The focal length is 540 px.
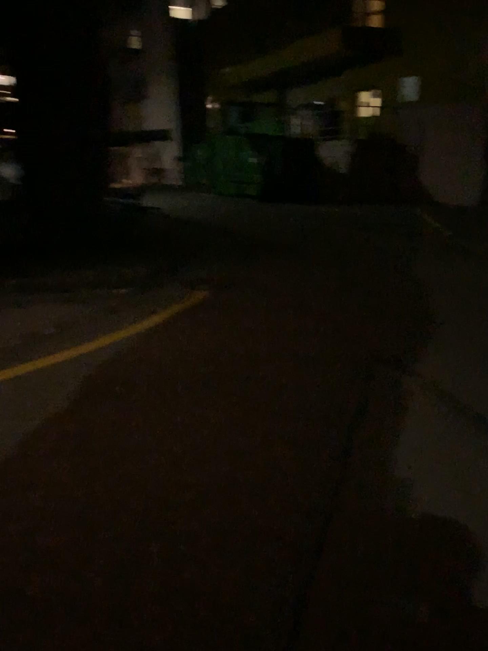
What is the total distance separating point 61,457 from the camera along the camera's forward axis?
278 cm

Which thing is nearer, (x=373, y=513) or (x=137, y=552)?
(x=137, y=552)

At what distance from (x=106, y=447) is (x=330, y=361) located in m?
1.93

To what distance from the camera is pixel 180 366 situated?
407cm

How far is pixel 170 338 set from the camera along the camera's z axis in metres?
4.67

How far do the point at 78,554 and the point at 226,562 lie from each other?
1.89 ft

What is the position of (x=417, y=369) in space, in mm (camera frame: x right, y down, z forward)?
(1303, 377, 4062)

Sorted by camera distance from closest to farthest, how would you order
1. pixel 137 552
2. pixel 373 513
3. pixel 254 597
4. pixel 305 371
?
pixel 254 597 < pixel 137 552 < pixel 373 513 < pixel 305 371

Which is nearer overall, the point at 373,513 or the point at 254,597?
the point at 254,597

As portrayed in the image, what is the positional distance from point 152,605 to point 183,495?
0.65m

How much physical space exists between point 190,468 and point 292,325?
8.09 ft

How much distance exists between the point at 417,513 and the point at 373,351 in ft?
6.83

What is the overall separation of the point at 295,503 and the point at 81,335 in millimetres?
2802

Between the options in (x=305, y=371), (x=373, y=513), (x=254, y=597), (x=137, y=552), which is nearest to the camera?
(x=254, y=597)

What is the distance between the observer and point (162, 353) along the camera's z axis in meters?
4.32

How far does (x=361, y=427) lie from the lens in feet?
10.5

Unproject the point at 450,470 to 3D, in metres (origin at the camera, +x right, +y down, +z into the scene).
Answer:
(1.05, 0.77, 2.74)

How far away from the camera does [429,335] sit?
4.74 m

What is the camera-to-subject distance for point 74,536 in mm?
2213

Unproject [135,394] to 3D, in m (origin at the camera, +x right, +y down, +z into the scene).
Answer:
(-0.71, 0.50, 3.58)

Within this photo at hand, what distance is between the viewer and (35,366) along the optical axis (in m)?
3.97

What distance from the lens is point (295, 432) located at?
311 centimetres
